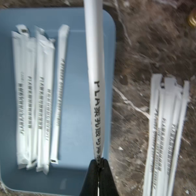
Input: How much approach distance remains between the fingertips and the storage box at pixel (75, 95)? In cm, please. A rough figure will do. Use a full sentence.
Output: Along where the gripper points, the separation between its tips and the storage box at pixel (75, 95) is 12 cm.
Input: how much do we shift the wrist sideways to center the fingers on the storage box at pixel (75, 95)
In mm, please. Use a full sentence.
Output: Measured left/right from the fingertips, the storage box at pixel (75, 95) sits 41 mm to the left.
